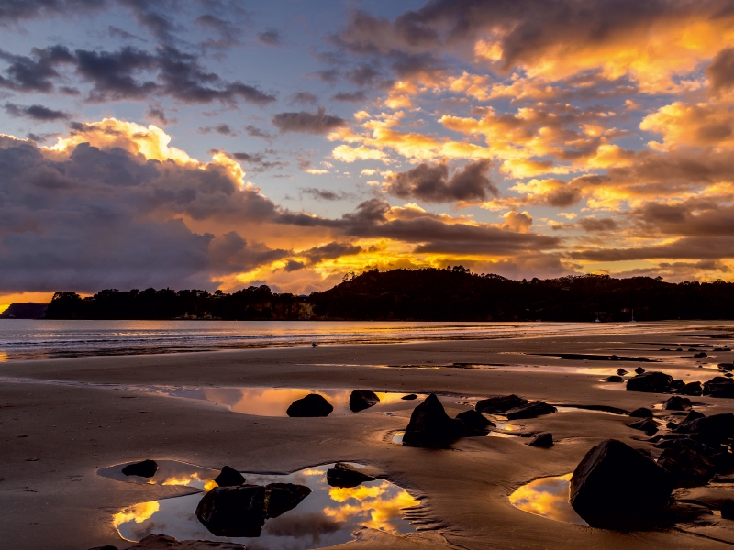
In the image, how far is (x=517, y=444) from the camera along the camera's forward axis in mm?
8047

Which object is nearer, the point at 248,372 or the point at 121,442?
the point at 121,442

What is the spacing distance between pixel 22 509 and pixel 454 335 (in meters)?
55.0

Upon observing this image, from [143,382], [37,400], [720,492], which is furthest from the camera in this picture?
[143,382]

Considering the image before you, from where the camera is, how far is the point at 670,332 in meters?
63.8

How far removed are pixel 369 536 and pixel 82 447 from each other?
17.2 feet

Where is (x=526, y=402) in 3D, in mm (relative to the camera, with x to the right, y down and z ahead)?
(3412, 2743, 11484)

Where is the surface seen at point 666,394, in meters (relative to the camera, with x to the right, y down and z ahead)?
(7.44, 2.97, 13.30)

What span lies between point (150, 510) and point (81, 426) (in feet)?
16.0

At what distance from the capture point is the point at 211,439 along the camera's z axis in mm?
8422

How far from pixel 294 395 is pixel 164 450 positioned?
6.38 m

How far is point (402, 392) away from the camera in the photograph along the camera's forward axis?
46.6 feet

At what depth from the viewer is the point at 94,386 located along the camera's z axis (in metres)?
15.3

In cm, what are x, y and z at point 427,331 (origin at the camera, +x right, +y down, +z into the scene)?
(854, 802, 7619)

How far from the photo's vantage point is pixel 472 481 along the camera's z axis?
625cm

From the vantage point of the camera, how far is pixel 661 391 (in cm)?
1369

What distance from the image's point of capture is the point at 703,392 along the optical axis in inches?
522

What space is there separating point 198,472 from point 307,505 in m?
1.92

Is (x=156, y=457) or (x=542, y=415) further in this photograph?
(x=542, y=415)

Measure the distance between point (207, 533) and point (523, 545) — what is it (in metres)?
2.73

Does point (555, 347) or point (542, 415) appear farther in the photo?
point (555, 347)

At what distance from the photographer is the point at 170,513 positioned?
5258 mm

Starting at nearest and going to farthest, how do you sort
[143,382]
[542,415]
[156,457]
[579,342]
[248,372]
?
[156,457], [542,415], [143,382], [248,372], [579,342]
